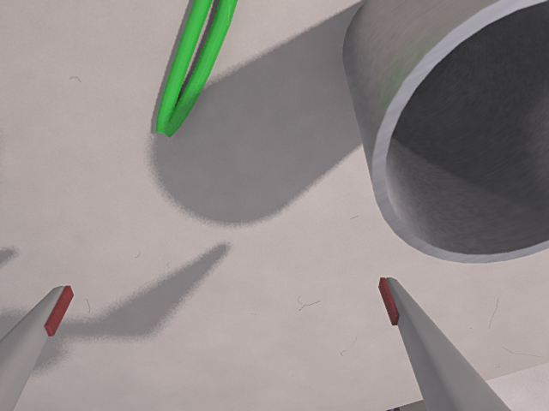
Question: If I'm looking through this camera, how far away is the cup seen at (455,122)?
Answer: It's roughly 14.9 centimeters from the lens.

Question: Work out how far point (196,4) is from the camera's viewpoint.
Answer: 14.7 centimeters from the camera.

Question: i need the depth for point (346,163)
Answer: It's roughly 19.4 centimeters from the lens.

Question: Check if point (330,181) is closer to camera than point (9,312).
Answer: yes

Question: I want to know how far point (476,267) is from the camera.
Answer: Maybe 23.8 centimeters.

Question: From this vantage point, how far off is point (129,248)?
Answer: Approximately 21.8 centimeters.

